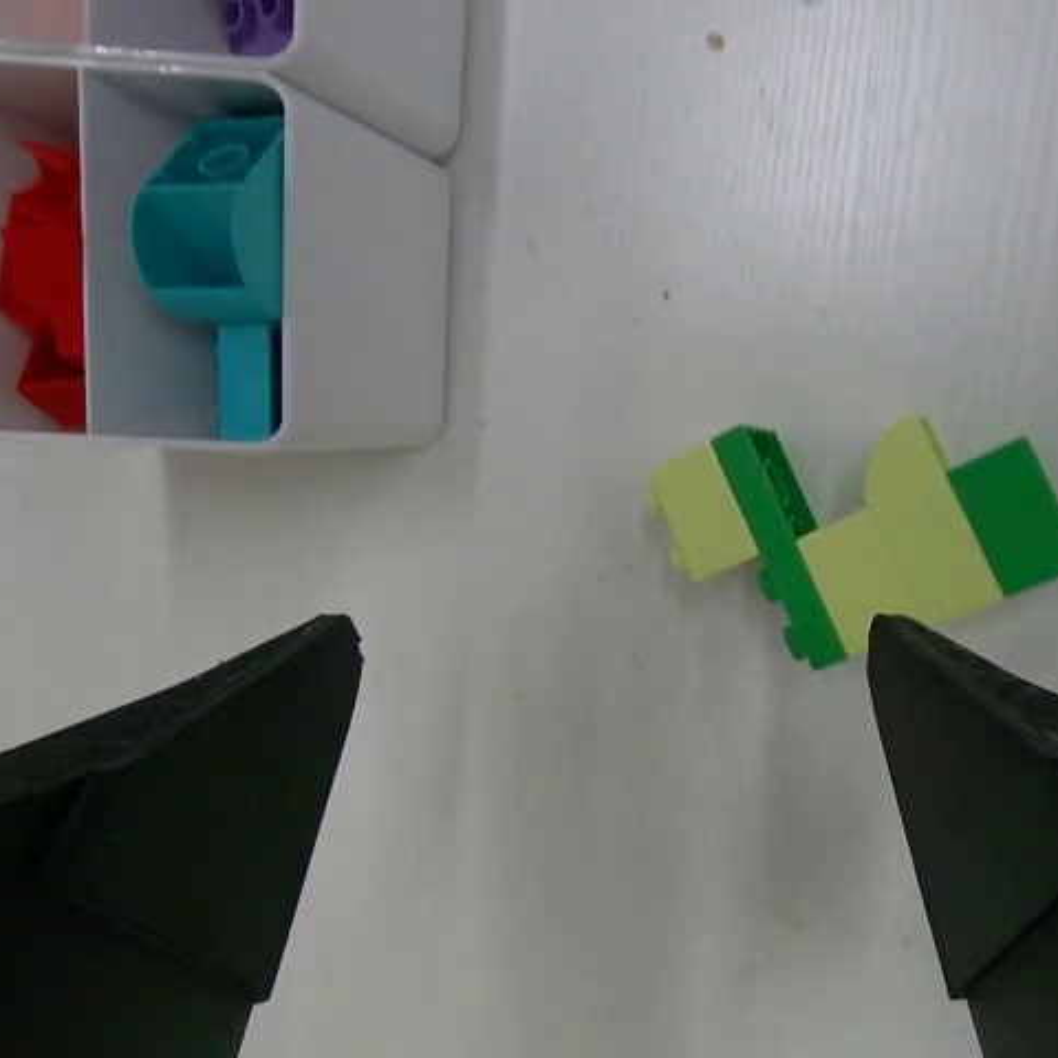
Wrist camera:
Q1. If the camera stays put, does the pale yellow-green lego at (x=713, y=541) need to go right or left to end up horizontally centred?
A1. left

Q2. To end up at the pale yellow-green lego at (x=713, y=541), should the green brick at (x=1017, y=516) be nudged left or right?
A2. left

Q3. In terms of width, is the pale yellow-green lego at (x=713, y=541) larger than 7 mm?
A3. yes

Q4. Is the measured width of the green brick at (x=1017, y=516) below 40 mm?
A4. yes

